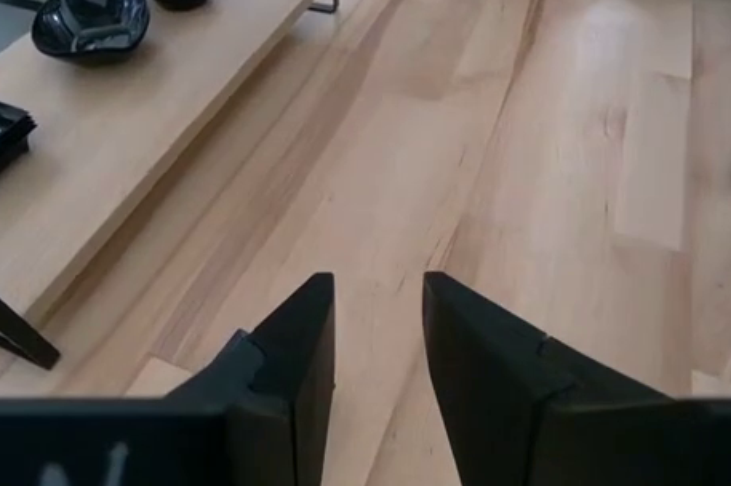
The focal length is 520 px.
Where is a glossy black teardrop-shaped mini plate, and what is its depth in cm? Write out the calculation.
Location: (91, 23)
Edges: (31, 32), (147, 21)
Apparent span = √((147 − 31)² + (32 − 21)²) = 117 px
True span ≈ 8.6 cm
Distance from the camera = focal length × true span ÷ apparent span = 520 × 8.6 ÷ 117 = 38.2 cm
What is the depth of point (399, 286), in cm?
31.4
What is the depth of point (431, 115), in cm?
41.2
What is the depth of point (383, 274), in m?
0.320
